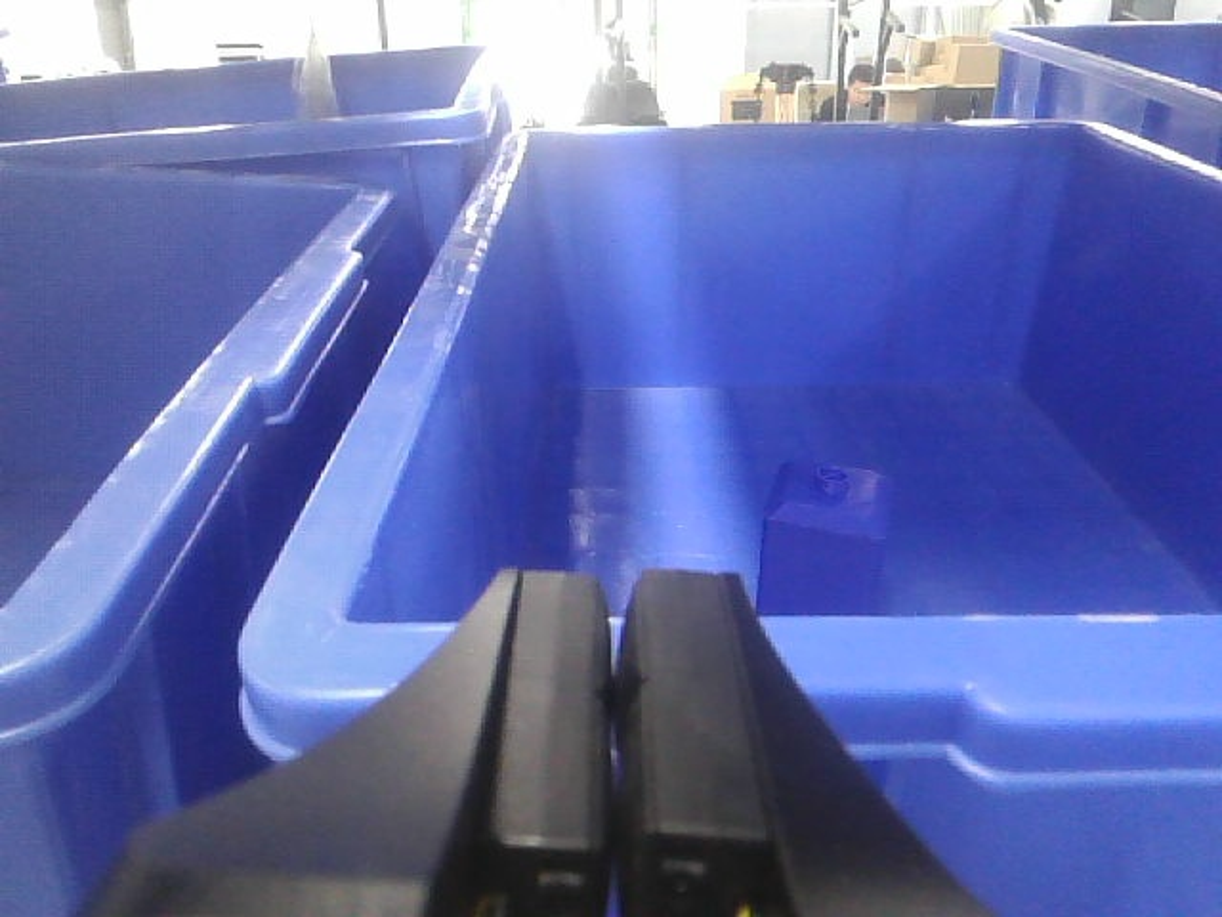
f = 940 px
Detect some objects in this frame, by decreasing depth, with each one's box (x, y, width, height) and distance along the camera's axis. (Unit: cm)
blue plastic bin: [993, 23, 229, 141]; 67.5 cm
blue plastic bin: [241, 122, 981, 795]; 61.5 cm
blue plastic bin: [0, 164, 391, 753]; 48.2 cm
blue plastic bin: [0, 46, 510, 227]; 46.5 cm
blue block: [756, 460, 134, 155]; 35.0 cm

